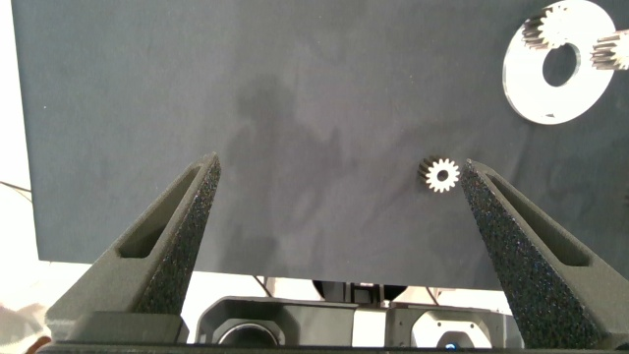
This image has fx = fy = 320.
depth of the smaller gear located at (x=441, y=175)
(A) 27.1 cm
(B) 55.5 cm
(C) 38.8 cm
C
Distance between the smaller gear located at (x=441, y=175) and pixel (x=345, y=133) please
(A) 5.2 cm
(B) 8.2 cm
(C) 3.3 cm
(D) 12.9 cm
D
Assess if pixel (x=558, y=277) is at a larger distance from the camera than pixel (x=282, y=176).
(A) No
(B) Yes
A
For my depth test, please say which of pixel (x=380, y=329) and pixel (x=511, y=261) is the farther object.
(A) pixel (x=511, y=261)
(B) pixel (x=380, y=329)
B
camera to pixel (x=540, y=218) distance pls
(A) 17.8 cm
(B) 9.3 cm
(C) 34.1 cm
B
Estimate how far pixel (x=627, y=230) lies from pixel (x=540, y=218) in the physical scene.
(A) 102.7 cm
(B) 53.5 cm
B
